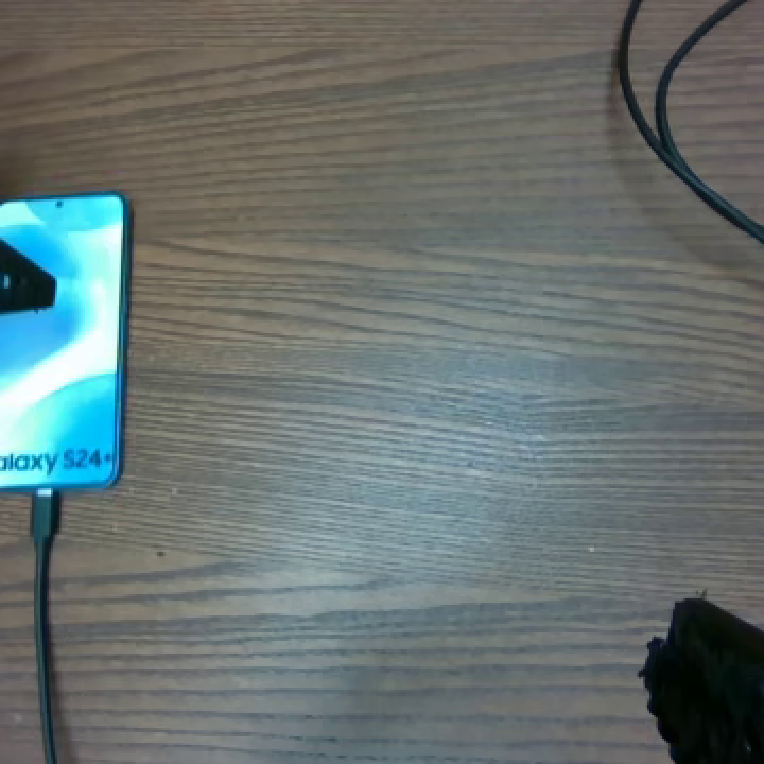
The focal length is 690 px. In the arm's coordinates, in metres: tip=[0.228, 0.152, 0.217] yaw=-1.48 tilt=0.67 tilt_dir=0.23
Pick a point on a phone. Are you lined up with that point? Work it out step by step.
Phone: pixel (54, 351)
Where the gripper would land, going straight down: (389, 570)
Gap right in the image ≈ -0.171 m
Gap up in the image ≈ 0.107 m
Image right, in the arm's axes = (cos(yaw), sin(yaw)) = (cos(-1.48), sin(-1.48)) = (0.091, -0.996)
Image up, in the arm's axes = (-sin(yaw), cos(yaw)) = (0.996, 0.091)
Move = gap right × image right + gap up × image up = -0.171 × (0.091, -0.996) + 0.107 × (0.996, 0.091) = (0.091, 0.180) m
New position = tip + move = (0.228, 0.152) + (0.091, 0.180) = (0.319, 0.332) m
Distance to move = √(0.091² + 0.180²) = 0.202 m
Lined up (within 0.02 m)? 0.202 ≥ 0.02, so no
